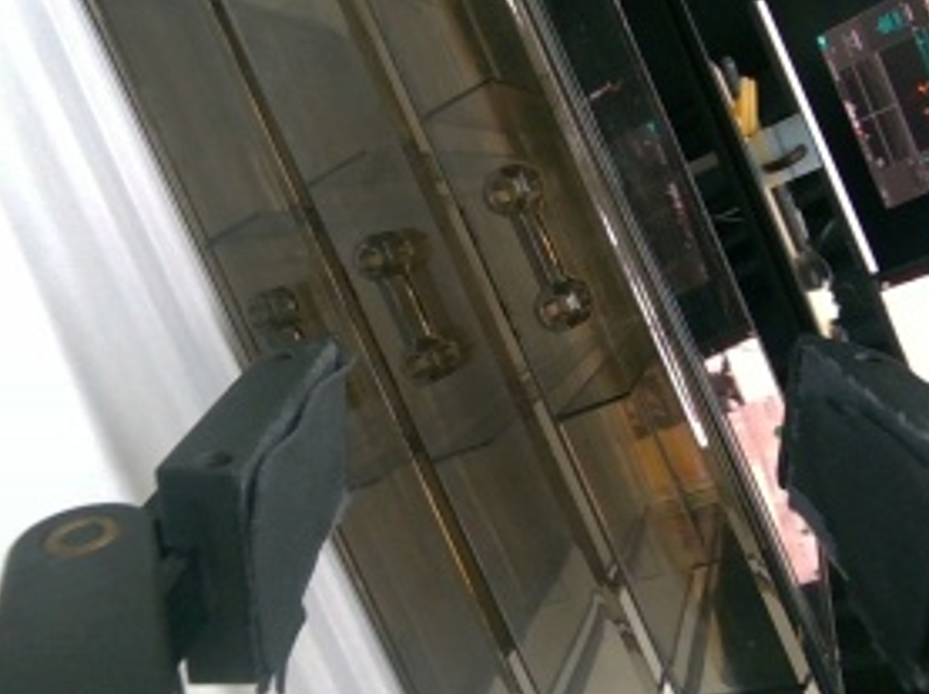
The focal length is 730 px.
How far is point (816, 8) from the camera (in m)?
1.422
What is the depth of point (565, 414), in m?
0.160
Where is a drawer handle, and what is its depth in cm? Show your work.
Position in the image: (514, 182)
Opposite edges: (504, 169), (575, 325)
Apparent span = √((575 - 504)² + (325 - 169)²) = 171 px
True span ≈ 3.6 cm
Distance from the camera = focal length · true span / apparent span = 730 · 3.6 / 171 = 15.4 cm
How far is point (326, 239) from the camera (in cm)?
17.2
